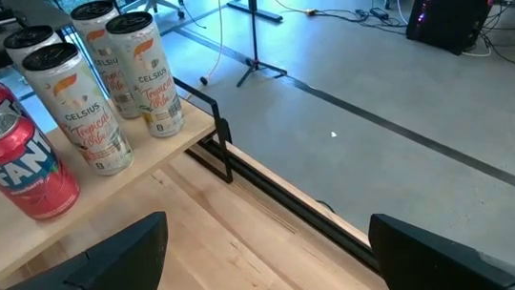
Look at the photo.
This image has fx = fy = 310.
The white can at (x=62, y=80) gets reached by a sideways scan starting at the image centre if the scan goes which way, right or left? Return JSON.
Answer:
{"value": "left"}
For a person standing where the camera is and facing the same way, which hand, left or right, is farther from the silver can at (x=34, y=37)? Return JSON.
Answer:
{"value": "right"}
